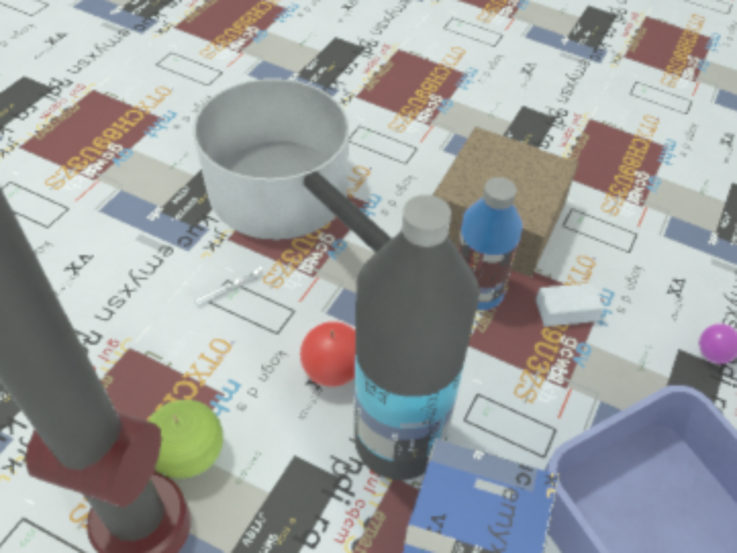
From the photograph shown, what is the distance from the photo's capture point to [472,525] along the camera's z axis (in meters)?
0.501

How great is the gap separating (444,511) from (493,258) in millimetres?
299

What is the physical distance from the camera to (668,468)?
26.95 inches

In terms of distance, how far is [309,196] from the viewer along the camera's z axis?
821 mm

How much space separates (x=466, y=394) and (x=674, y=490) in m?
0.217

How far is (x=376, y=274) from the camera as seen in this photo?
50.1cm

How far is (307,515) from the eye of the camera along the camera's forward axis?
2.158ft

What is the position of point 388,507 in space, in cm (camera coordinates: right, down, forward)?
(1.9, 20.8, 66.3)

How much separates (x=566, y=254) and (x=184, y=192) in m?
0.457

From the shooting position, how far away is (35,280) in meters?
0.378

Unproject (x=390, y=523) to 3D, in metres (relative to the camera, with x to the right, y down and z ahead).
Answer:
(0.020, 0.220, 0.653)

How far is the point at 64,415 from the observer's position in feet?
1.468

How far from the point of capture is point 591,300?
783mm

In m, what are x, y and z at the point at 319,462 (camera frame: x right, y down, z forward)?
(-0.045, 0.173, 0.689)

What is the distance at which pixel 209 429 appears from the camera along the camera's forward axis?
25.62 inches
